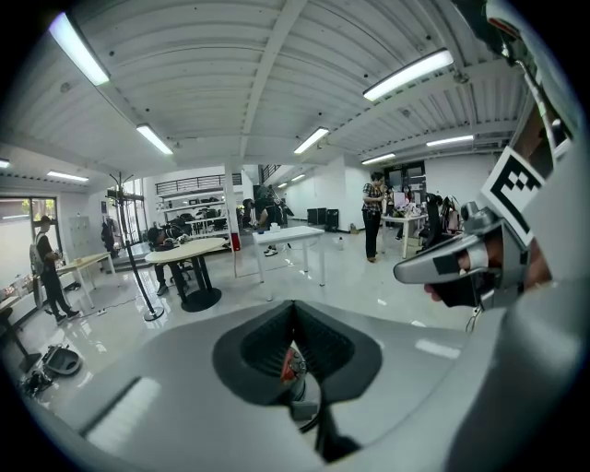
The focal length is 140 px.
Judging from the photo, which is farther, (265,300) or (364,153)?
(364,153)

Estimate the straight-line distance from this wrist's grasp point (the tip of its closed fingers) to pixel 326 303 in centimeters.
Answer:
147.3

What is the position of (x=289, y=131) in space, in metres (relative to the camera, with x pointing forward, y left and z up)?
(2.548, 0.098, 2.283)

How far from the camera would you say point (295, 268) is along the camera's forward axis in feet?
7.576

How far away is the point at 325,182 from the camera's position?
4.816m

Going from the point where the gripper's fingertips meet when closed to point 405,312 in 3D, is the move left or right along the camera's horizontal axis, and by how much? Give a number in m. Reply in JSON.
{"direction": "right", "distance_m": 1.091}

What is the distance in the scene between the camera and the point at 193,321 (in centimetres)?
113.1

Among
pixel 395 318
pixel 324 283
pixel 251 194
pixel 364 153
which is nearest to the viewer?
pixel 395 318

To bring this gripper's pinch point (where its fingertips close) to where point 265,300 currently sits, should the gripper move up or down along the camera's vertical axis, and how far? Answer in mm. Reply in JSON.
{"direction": "down", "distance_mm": 670}

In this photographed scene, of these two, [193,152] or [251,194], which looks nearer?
[193,152]

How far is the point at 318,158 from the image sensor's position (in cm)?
427.0

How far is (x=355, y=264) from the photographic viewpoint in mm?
2264

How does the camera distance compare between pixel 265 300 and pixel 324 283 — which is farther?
pixel 324 283

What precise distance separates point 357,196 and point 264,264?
13.865ft

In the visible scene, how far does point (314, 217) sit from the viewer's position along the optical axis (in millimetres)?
5083

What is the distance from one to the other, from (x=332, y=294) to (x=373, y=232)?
1.390 metres

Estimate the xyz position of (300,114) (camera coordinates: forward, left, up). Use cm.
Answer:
(201.5, -13.3, 221.6)

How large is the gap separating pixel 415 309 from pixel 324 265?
112.6 cm

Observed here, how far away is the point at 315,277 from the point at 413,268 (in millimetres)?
1943

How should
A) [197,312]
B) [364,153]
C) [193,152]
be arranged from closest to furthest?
[197,312] → [193,152] → [364,153]

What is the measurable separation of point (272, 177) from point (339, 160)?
265.0 cm

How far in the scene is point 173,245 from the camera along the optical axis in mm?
1404

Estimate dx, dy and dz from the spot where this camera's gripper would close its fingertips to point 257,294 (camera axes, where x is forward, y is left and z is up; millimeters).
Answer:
(1524, 455, -652)

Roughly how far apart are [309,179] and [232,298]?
17.142 feet

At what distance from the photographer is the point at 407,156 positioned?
3.775 m

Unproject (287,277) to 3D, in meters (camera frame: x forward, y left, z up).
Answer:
(2.010, 0.095, -0.593)

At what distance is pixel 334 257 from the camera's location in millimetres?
2623
